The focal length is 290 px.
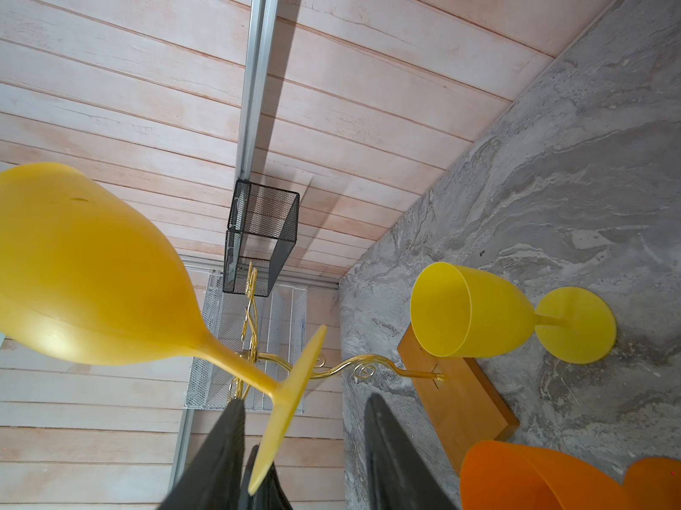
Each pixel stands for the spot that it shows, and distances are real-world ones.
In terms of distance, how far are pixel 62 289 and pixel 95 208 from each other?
0.138ft

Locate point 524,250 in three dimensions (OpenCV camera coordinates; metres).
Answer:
(0.235, -0.006, 0.411)

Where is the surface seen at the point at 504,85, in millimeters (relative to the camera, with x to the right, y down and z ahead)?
(239, -237, 462)

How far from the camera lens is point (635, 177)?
31.8 cm

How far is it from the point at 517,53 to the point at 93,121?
0.704 meters

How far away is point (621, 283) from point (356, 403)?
0.625 meters

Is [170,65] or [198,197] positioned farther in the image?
[198,197]

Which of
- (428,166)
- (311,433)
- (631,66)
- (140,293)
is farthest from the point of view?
(311,433)

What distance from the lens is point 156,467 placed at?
671 millimetres

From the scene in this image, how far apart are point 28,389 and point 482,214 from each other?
42.91 inches

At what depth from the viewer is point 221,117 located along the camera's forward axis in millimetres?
487

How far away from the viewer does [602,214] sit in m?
0.338

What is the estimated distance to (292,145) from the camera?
550 mm

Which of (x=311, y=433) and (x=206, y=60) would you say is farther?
(x=311, y=433)

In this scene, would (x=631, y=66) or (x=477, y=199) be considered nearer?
(x=631, y=66)

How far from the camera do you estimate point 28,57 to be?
37.1cm

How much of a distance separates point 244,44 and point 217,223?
1.554 feet

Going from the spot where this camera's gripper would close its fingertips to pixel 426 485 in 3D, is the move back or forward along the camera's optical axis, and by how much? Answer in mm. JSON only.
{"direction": "back", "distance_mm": 29}

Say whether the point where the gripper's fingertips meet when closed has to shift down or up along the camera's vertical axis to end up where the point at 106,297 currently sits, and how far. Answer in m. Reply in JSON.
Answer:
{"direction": "up", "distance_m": 0.030}

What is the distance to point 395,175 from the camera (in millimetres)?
621

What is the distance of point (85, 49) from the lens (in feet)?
1.222

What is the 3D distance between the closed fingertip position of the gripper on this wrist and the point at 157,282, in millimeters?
103

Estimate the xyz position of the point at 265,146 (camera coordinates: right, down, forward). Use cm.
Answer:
(-15.2, -20.2, 55.0)

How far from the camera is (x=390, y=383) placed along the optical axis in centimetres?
64.7

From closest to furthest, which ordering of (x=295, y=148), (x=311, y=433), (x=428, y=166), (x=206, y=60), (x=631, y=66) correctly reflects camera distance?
1. (x=631, y=66)
2. (x=206, y=60)
3. (x=295, y=148)
4. (x=428, y=166)
5. (x=311, y=433)

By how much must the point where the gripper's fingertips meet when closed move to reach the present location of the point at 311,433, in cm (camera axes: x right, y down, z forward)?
(-8.2, 45.8, 77.4)

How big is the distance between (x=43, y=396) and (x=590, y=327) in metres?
1.084
